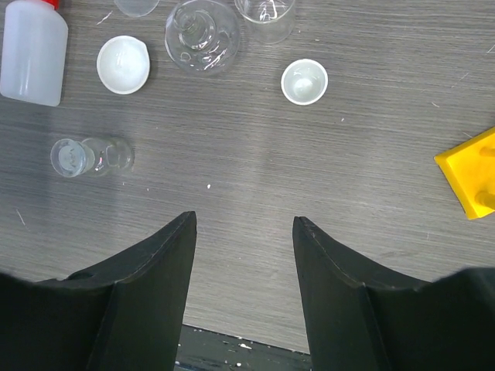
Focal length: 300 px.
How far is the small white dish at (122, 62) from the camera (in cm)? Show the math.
Real span ≈ 6.5 cm
Edges: (123, 35), (123, 93)
Apparent span = 93 - 35 = 58 px
Distance from the camera = focal length × real span / apparent span = 300 × 6.5 / 58 = 33.6 cm
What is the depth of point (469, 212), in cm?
32.1
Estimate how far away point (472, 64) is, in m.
0.308
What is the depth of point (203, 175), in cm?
36.9
